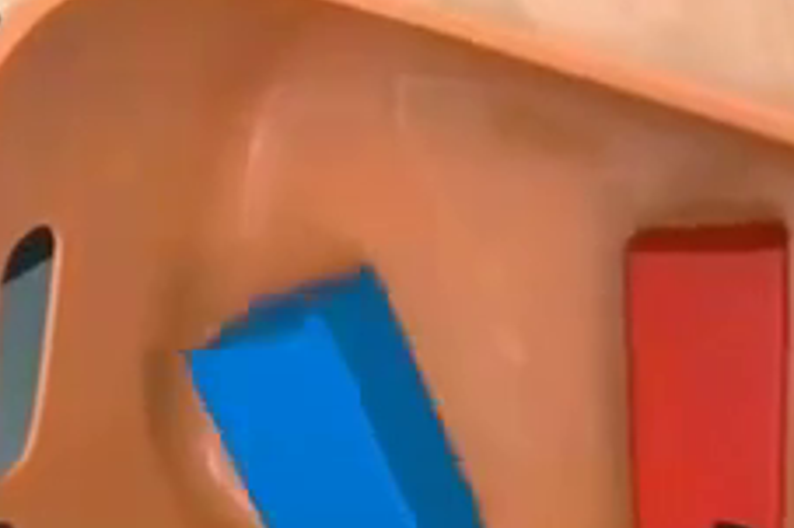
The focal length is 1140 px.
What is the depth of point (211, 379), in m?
0.204
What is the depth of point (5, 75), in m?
0.142
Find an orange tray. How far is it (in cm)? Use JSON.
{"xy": [180, 120], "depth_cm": 19.4}
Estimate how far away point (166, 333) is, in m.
0.220
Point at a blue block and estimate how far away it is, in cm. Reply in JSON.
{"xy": [337, 445], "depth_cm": 20.1}
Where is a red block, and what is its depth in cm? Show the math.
Location: (708, 417)
Opposite edges: (631, 437), (785, 437)
Size in the image = 785 - 631 = 154 px
True size ≈ 2.4 cm
Distance from the camera = focal length * true size / size in the image = 1140 * 2.4 / 154 = 17.8 cm
